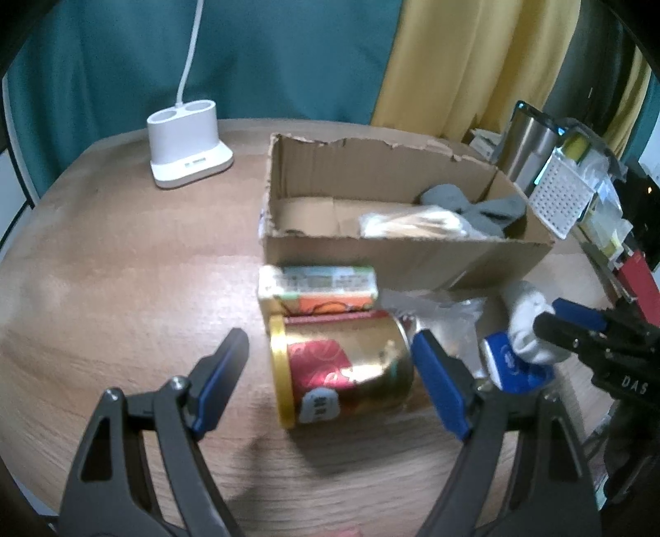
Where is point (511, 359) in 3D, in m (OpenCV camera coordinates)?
(0.138, 0.070, 0.146)

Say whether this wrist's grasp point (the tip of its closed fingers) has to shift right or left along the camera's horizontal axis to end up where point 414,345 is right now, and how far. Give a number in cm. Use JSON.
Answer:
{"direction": "right", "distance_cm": 4.0}

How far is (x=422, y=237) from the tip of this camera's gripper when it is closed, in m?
0.074

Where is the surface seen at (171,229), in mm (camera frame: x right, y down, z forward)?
(-146, -35, 201)

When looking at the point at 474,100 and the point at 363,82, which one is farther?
the point at 474,100

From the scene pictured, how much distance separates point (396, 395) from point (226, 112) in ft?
1.634

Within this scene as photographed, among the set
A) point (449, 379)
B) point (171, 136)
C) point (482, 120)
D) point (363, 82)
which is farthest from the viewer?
point (482, 120)

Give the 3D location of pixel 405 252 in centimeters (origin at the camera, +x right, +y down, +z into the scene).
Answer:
(4.6, -0.9, 14.7)

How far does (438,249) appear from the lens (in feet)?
0.486

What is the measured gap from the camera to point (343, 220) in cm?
23.1

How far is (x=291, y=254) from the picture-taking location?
134 millimetres

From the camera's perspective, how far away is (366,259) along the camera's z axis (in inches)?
5.79

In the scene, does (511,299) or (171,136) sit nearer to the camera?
(511,299)

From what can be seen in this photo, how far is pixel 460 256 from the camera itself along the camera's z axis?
16.0 centimetres

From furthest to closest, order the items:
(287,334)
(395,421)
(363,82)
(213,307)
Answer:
1. (363,82)
2. (213,307)
3. (395,421)
4. (287,334)

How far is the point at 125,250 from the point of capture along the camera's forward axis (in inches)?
6.95

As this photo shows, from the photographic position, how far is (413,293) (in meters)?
0.193

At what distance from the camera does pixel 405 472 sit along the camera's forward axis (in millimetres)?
108

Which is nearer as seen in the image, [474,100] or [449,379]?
[449,379]

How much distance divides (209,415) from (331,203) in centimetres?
21.0

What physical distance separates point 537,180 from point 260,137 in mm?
470

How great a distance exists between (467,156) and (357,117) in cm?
24.5

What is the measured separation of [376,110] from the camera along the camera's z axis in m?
0.422

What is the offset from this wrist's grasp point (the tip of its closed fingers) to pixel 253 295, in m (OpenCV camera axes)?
(-0.054, -0.015, 0.043)

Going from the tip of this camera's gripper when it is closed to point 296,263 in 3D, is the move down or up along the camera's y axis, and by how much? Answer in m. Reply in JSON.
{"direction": "up", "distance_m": 0.037}

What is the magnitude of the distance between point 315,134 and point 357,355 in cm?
37.6

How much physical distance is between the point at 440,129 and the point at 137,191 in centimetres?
57.0
